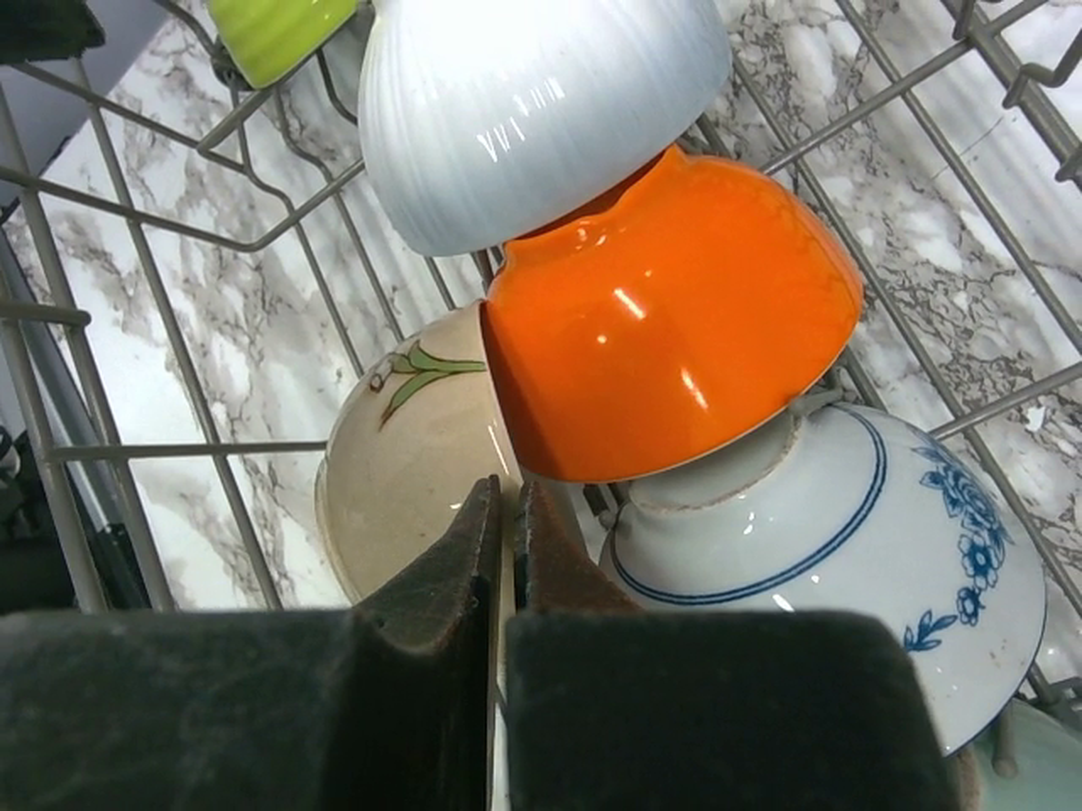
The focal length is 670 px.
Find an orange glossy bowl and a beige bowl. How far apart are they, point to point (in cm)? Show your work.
Orange glossy bowl: at (663, 320), depth ~ 15.8 cm
Beige bowl: at (418, 431), depth ~ 16.2 cm
Difference in the image plane ~ 6.5 cm
Depth difference = 16.2 - 15.8 = 0.4 cm
Distance = sqrt(difference in the image plane**2 + depth difference**2) = sqrt(6.5**2 + 0.4**2) = 6.5 cm
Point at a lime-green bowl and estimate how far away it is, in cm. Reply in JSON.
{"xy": [267, 34], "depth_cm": 24.2}
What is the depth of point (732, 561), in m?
0.151
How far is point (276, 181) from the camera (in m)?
0.367
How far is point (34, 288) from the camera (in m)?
0.440
